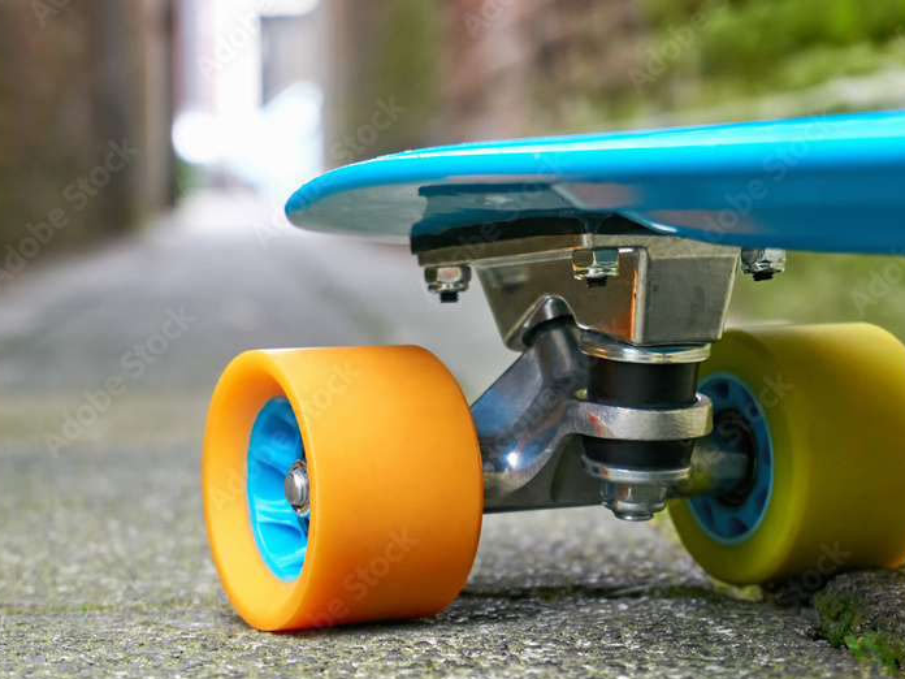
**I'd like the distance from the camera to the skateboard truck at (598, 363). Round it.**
15 inches

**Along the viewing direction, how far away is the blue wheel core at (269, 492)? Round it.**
17 inches

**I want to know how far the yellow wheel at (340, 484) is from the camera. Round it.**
15 inches

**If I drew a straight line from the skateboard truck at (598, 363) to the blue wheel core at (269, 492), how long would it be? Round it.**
3 inches

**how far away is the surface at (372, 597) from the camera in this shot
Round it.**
15 inches

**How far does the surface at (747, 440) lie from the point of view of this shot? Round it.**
17 inches

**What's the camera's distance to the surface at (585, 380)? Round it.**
16 inches

